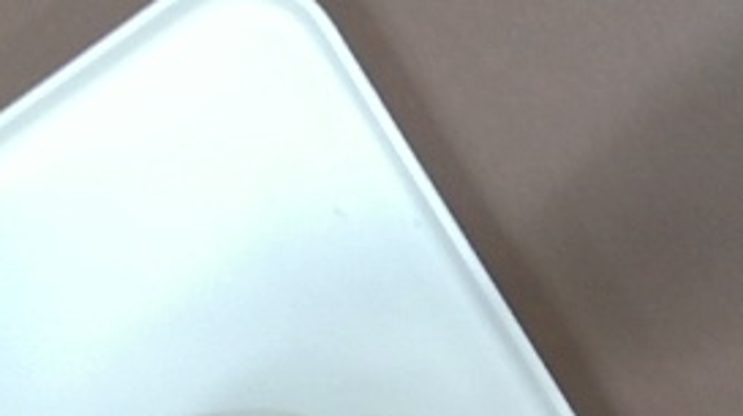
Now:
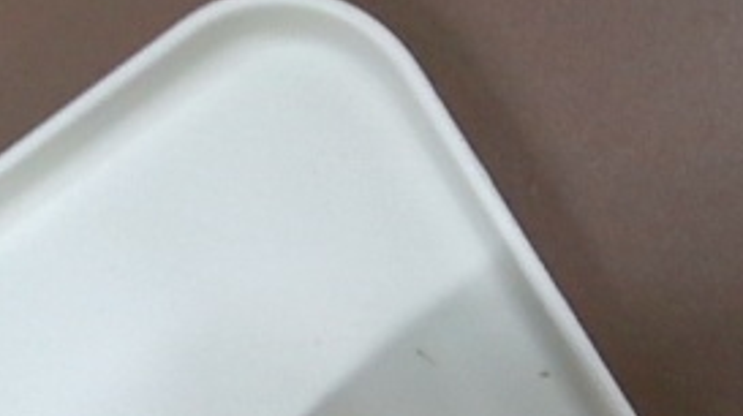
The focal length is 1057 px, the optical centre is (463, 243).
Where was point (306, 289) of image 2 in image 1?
[260, 168]
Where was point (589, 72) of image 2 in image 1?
[446, 24]
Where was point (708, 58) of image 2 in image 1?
[524, 17]
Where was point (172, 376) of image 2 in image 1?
[170, 227]
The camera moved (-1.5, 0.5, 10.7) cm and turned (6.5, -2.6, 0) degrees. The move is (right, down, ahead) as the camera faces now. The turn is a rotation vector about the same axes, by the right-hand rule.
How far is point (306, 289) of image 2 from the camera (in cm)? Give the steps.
Same point in image 1: (260, 168)
Lens distortion: small
Without the rotation = (260, 168) rotated by (-6.5, 2.6, 0) degrees = (310, 288)
Parallax in x = 310 − 306 = 4 px, too small to triangulate
Depth ≈ 21.1 cm
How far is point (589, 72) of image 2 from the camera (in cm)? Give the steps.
Same point in image 1: (446, 24)
Lens distortion: small
Without the rotation = (446, 24) rotated by (-6.5, 2.6, 0) degrees = (494, 147)
Parallax in x = 494 − 589 = -95 px
Pixels from centre = 494 − 463 = 31 px
Depth = (focal length × move right − pixels from centre × move ahead) ÷ parallax = (1057 × (-1.5) − 31 × 10.7) ÷ (-95) = (-1585.5 − 331.7) ÷ (-95) = -1917.2 ÷ (-95) = 20.2 cm
